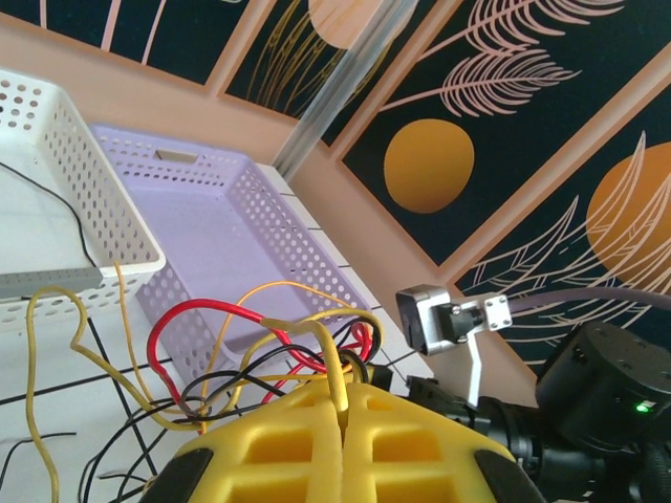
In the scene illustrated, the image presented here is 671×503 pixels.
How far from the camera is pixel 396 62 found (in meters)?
0.803

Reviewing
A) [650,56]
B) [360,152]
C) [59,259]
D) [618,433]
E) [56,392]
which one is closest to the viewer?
[618,433]

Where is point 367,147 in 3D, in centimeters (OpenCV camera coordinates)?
(7.0, -21.9, 85.0)

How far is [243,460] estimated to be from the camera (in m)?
0.064

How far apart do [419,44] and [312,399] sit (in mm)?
829

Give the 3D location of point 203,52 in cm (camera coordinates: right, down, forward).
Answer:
(-20.2, -31.3, 64.1)

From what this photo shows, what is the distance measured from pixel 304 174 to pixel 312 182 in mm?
32

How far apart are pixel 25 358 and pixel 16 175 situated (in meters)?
0.231

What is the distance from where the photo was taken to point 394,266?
32.26 inches

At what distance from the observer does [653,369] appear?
23.0cm

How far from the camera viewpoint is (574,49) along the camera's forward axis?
0.634 meters

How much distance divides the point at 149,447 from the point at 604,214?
666mm

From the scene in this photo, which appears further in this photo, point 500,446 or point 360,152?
point 360,152

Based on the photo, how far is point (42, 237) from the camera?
0.415m

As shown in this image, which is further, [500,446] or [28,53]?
[28,53]

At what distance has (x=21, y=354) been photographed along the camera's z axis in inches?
12.98

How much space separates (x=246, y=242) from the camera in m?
0.635

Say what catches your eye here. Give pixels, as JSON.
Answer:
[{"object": "yellow cable", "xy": [338, 367]}]
